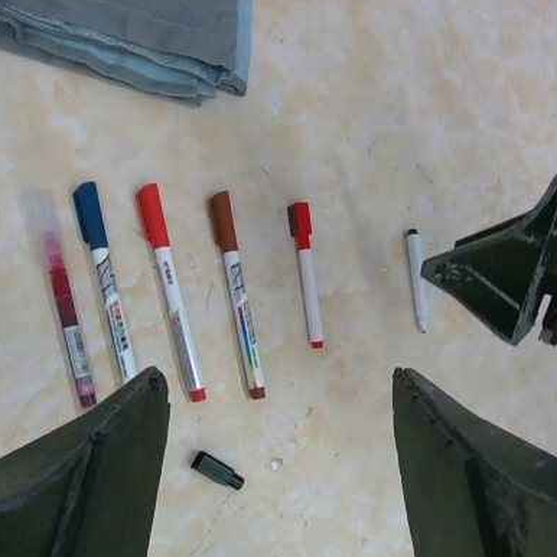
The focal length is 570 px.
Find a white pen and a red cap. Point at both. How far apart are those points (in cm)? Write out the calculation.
White pen: at (413, 241), depth ≈ 45.3 cm
Red cap: at (147, 198), depth ≈ 35.5 cm
Offset across the image ≈ 19.1 cm
Depth offset = 45.3 - 35.5 = 9.8 cm
Distance = √(offset across the image² + depth offset²) = √(19.1² + 9.8²) = 21.5 cm
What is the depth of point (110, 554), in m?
0.099
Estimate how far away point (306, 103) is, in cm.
43.5
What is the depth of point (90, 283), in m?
0.340
